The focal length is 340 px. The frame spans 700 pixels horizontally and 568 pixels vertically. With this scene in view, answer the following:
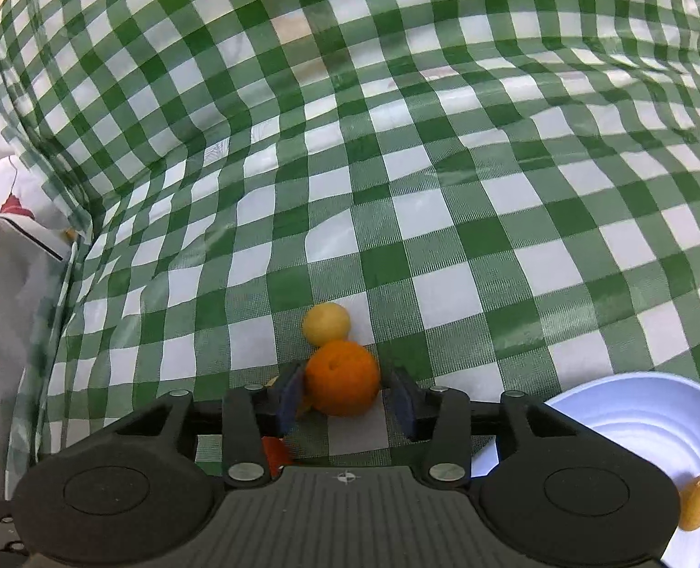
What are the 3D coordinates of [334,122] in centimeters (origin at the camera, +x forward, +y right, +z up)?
(28.4, -1.3, 14.6)

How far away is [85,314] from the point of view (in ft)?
0.87

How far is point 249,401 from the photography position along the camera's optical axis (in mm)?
87

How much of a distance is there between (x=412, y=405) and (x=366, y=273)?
4.52 inches

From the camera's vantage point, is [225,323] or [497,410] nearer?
[497,410]

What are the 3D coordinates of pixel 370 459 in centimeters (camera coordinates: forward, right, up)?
(15.5, 1.0, -8.8)

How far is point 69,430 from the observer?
0.672 feet

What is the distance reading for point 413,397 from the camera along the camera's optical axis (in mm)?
101

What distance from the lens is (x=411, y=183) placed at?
0.23 m

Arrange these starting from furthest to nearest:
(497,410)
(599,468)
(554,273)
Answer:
(554,273) > (497,410) > (599,468)

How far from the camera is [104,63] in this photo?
24.4 cm

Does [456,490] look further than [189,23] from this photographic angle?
No

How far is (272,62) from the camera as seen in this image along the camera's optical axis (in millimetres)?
292

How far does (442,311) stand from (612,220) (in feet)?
0.42

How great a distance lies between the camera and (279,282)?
21.8cm

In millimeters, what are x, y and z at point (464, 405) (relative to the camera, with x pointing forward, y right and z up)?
(85, 31, -33)

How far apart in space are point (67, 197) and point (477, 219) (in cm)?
44.6

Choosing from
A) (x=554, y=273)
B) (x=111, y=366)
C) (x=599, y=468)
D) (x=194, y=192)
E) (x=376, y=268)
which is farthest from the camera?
(x=194, y=192)

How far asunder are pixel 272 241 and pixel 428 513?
215mm

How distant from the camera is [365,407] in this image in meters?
0.16

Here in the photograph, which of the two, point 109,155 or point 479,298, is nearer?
point 479,298

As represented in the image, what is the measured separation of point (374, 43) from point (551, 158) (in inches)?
8.38

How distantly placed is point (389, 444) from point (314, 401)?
0.143 feet
